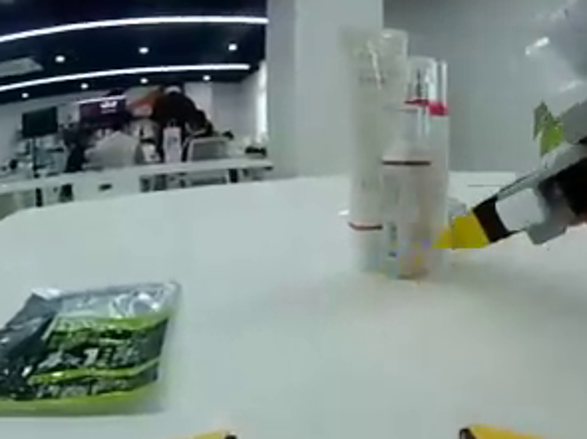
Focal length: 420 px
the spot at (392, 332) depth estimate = 0.7 ft.
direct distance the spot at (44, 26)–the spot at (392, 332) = 17.5 ft.
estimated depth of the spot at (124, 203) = 2.6 ft.
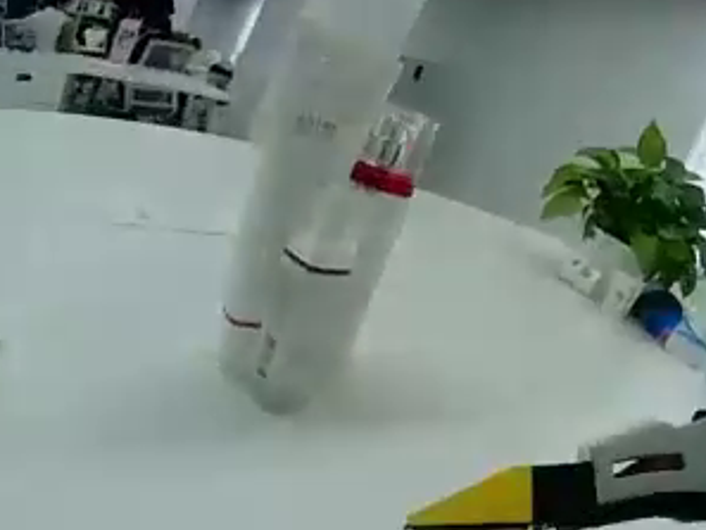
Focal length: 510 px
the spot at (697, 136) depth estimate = 6.4 ft.
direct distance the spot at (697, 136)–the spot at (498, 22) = 5.2 ft.
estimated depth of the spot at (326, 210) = 0.8 ft.
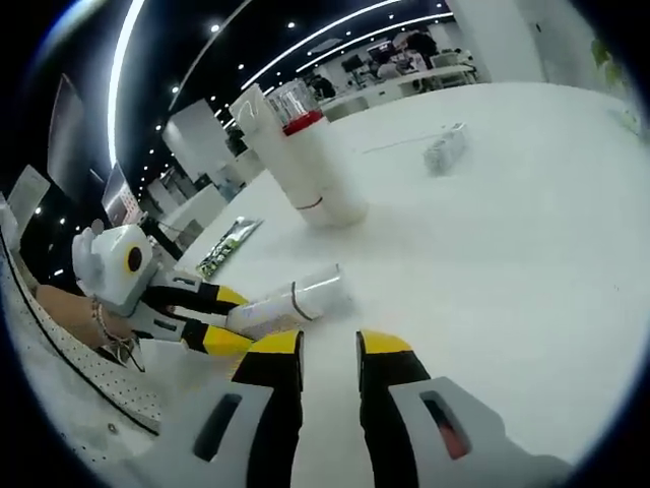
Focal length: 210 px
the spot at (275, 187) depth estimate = 1.7 ft.
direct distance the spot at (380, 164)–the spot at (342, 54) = 19.0 ft.
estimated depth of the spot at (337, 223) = 0.8 ft.
